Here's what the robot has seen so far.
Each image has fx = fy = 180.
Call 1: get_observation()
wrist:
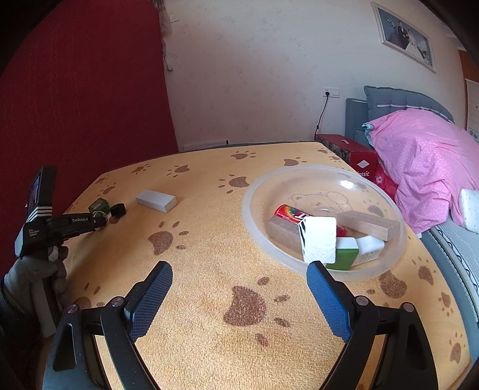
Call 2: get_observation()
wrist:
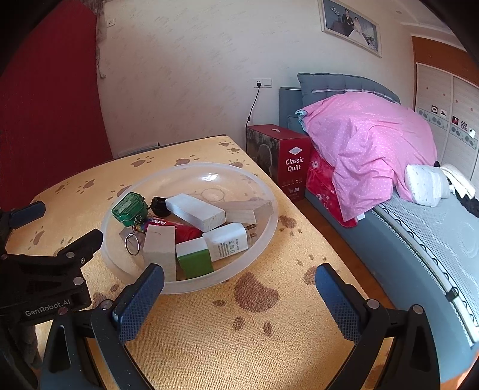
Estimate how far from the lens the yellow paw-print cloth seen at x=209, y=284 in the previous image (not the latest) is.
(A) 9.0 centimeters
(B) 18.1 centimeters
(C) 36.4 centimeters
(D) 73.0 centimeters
B
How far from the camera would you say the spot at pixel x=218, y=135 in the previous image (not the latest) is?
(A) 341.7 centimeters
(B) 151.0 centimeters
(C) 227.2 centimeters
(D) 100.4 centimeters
B
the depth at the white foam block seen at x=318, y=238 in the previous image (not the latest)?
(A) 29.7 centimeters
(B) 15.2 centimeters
B
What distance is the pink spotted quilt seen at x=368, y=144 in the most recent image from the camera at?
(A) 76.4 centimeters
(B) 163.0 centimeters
A
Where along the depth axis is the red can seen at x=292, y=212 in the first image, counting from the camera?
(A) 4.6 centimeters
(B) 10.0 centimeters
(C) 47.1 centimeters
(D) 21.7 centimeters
D
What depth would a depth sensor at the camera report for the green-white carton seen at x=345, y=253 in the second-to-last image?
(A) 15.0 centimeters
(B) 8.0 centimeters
A
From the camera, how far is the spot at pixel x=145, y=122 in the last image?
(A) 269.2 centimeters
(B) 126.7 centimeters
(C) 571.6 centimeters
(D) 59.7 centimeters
B
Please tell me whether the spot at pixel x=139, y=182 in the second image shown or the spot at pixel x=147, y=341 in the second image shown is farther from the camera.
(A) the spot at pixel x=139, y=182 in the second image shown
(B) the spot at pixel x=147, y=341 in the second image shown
A
